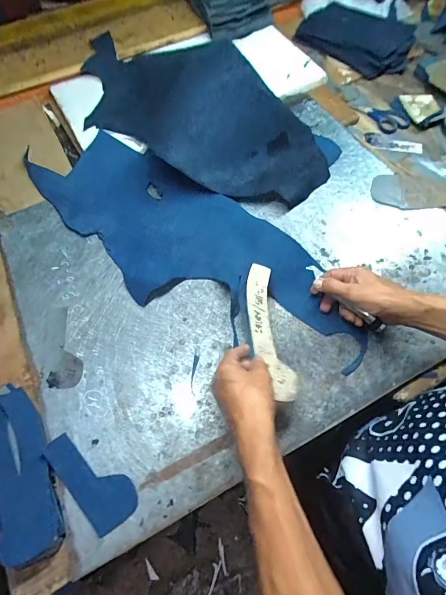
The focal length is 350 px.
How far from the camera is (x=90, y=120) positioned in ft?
2.75

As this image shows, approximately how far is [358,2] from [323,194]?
0.73 metres

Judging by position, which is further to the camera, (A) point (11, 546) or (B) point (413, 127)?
(B) point (413, 127)

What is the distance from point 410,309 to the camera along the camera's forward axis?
0.46m

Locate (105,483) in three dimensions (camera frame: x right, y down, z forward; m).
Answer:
(-0.154, 0.242, 0.460)

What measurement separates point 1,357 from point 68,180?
1.263 ft

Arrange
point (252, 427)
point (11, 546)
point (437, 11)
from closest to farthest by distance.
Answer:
point (252, 427) < point (11, 546) < point (437, 11)

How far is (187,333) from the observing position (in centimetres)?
56.4

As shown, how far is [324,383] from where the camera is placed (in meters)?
0.51

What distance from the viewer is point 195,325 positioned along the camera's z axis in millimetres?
572

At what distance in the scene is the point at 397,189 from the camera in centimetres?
68.3

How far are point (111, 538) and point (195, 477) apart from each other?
0.12 meters

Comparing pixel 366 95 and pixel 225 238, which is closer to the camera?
pixel 225 238

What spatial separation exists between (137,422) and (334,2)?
1208 millimetres

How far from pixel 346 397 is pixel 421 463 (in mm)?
197

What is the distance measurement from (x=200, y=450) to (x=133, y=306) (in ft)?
0.84

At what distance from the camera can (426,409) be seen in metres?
0.36

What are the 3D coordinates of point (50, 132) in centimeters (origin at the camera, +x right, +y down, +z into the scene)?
(-41.1, -39.4, 84.3)

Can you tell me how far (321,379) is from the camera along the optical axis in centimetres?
51.7

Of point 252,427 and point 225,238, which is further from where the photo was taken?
point 225,238

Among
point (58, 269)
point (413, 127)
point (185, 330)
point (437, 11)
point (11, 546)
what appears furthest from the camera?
point (437, 11)

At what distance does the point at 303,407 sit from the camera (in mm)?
496

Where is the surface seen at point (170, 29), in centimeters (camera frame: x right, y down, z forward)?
(-14.1, -71.5, 94.1)
